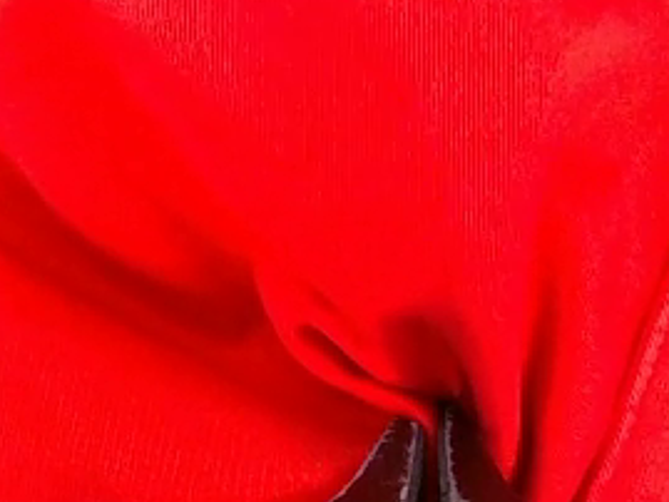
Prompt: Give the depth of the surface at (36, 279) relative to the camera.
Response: 14.3 centimetres from the camera.

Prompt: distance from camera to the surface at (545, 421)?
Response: The depth is 13.6 centimetres.

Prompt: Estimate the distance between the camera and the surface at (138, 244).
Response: Maybe 14.1 centimetres.

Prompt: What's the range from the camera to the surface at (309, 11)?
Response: The camera is 12.8 centimetres from the surface at (309, 11).

